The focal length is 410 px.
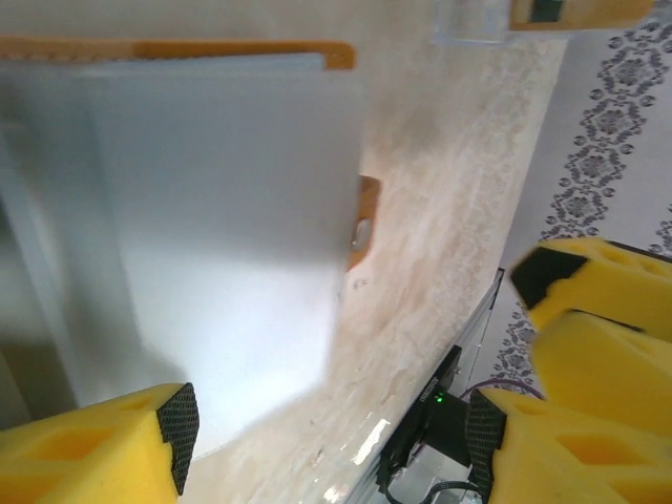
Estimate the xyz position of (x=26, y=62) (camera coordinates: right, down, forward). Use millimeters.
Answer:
(-46, -30, 63)

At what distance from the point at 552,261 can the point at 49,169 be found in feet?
0.42

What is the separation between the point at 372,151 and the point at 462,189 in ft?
0.53

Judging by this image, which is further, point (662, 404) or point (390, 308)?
point (390, 308)

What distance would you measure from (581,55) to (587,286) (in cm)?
53.4

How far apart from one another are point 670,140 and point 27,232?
25.72 inches

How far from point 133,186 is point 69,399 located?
0.152 feet

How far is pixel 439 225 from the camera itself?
29.3 cm

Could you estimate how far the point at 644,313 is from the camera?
0.401ft

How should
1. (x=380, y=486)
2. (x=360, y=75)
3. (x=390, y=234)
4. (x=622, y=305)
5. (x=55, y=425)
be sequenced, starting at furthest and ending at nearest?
(x=380, y=486) → (x=390, y=234) → (x=360, y=75) → (x=622, y=305) → (x=55, y=425)

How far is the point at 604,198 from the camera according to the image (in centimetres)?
56.2

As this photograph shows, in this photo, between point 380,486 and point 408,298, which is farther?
point 380,486

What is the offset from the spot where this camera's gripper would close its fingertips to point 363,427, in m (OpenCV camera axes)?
(0.025, 0.095, 0.215)

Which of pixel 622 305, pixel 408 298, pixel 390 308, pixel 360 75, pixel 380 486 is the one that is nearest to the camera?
pixel 622 305

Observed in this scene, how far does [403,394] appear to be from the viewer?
381mm

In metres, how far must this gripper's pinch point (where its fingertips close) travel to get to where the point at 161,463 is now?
0.04

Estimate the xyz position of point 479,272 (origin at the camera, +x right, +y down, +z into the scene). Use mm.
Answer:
(181, 20, 496)

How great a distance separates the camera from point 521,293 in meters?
0.13

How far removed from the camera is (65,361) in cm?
7.9

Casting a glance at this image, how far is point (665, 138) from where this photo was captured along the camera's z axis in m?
0.50

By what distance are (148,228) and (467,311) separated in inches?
19.62

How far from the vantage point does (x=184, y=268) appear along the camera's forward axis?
95 mm

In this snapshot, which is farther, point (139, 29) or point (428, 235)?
point (428, 235)

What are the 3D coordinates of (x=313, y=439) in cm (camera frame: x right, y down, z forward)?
(-0.9, 10.3, 23.1)

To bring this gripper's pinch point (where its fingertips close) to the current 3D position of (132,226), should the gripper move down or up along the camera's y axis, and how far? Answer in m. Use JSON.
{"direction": "up", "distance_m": 0.040}

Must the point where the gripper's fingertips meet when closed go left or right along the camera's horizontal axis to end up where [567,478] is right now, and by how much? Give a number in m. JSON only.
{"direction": "right", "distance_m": 0.033}

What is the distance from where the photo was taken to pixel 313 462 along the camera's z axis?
244 millimetres
